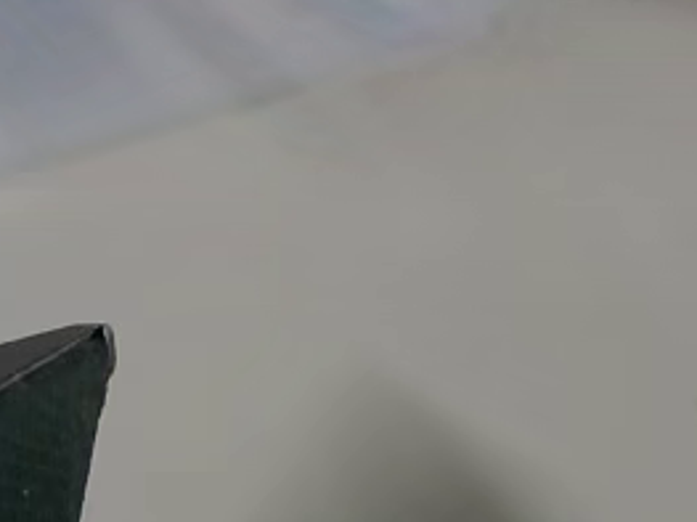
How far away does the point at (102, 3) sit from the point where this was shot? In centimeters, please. 28.2 centimetres.
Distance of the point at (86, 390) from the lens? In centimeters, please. 9.5 centimetres.
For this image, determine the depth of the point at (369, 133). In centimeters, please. 22.5 centimetres.
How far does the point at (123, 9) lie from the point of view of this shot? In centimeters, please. 27.9 centimetres.
